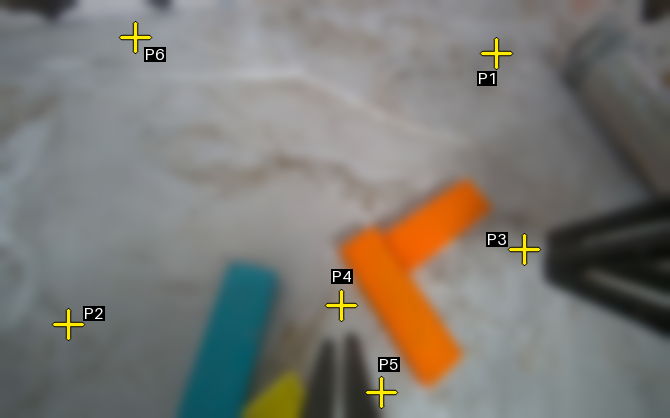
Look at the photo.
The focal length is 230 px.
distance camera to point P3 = 18.5 centimeters
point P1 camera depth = 28.9 centimeters
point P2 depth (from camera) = 13.0 centimeters
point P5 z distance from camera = 13.6 centimeters
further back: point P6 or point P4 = Point P6
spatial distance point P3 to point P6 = 38.3 centimeters
